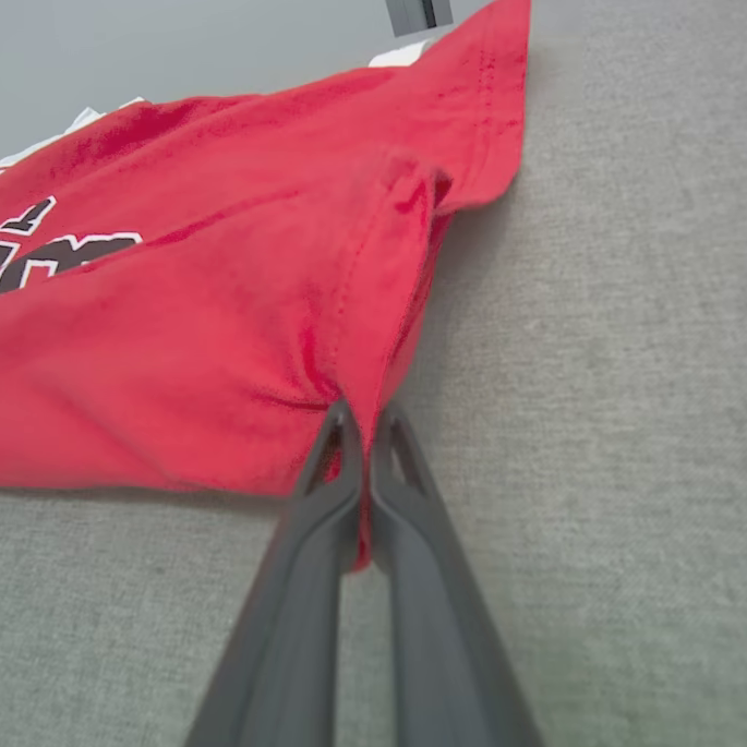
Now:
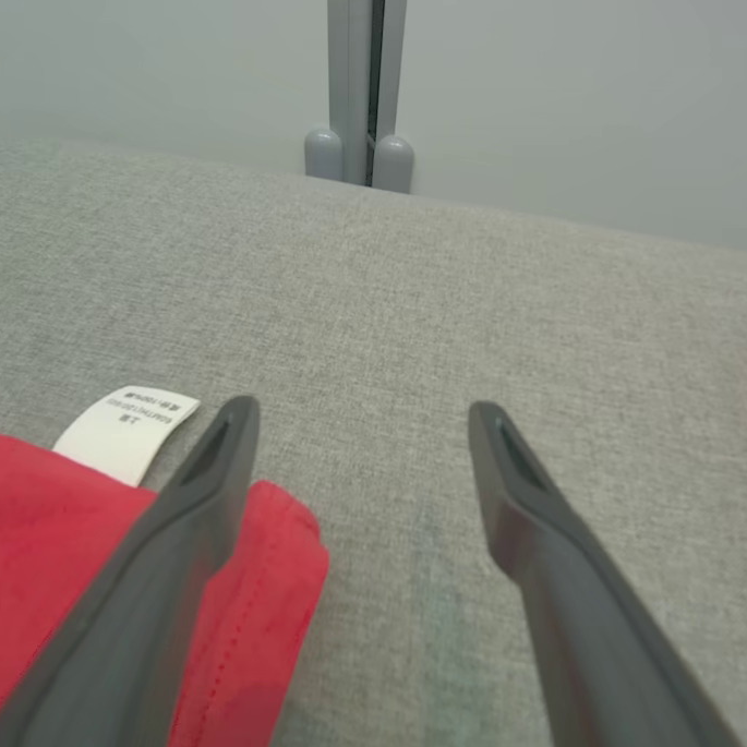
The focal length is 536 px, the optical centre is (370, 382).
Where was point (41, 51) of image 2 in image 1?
[170, 89]
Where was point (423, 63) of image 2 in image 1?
out of view
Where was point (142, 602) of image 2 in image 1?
on the gripper
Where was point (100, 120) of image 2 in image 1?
hidden
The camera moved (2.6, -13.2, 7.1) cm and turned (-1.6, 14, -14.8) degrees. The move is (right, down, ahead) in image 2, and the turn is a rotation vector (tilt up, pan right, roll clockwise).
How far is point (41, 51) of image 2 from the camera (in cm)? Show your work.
Match in image 1: (170, 89)
Lens distortion: too large to triangulate
Depth ≈ 52.6 cm
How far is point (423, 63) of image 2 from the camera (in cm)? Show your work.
Match in image 1: out of view, so can't triangulate
Depth ≈ 47.2 cm
